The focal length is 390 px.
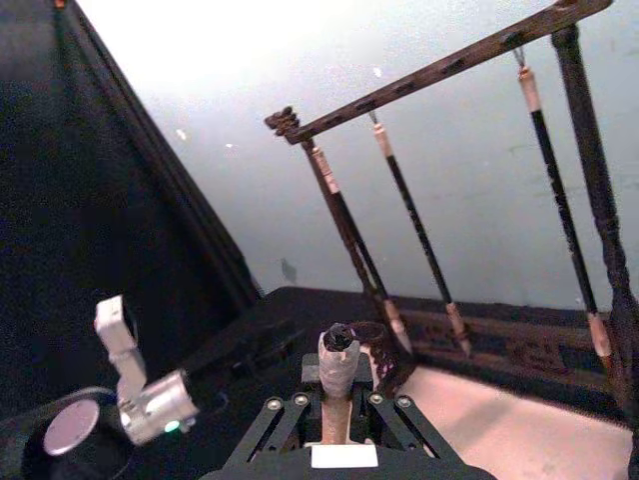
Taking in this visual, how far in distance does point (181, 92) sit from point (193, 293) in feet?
1.66

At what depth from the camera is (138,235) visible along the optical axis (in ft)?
3.21

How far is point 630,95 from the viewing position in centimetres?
34.1

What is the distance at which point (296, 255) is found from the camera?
0.90 meters

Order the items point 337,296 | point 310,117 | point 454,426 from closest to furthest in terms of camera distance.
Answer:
point 454,426, point 310,117, point 337,296

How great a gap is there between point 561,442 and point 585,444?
18mm

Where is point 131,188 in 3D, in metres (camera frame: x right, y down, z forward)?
(-0.466, -0.130, 0.981)

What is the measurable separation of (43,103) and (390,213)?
0.83 meters

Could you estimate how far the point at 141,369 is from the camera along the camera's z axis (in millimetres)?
413

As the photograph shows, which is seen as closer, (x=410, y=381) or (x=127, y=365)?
(x=127, y=365)

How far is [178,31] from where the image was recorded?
2.434 ft

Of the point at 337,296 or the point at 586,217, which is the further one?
the point at 337,296

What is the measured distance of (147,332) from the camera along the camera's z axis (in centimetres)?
97.0

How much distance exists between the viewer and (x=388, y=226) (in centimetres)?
64.2

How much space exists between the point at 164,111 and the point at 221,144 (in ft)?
0.71

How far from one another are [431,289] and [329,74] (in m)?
0.37

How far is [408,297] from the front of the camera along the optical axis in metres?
0.69

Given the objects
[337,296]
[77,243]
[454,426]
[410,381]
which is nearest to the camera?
[454,426]

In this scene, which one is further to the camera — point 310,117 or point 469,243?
point 310,117

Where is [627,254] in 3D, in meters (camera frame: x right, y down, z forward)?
(0.330, 0.015, 0.414)

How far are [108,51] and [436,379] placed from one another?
1038 mm

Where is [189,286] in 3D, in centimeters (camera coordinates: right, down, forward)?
(-34.0, 12.3, 104.5)

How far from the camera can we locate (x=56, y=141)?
89.3 cm
